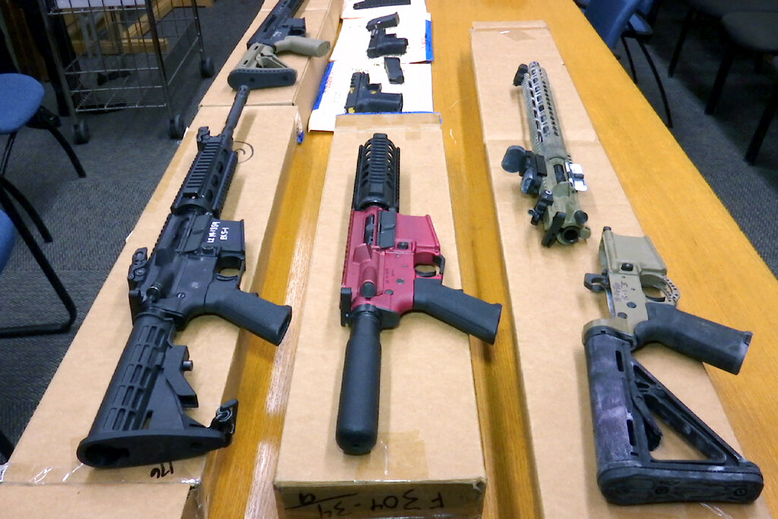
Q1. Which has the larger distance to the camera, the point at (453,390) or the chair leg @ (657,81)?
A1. the chair leg @ (657,81)

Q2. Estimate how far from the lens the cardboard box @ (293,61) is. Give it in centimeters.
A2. 189.6cm

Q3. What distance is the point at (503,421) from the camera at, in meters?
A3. 1.234m

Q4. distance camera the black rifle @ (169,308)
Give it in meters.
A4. 1.253m

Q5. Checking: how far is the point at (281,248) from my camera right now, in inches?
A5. 59.2in

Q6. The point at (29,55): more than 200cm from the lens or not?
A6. yep

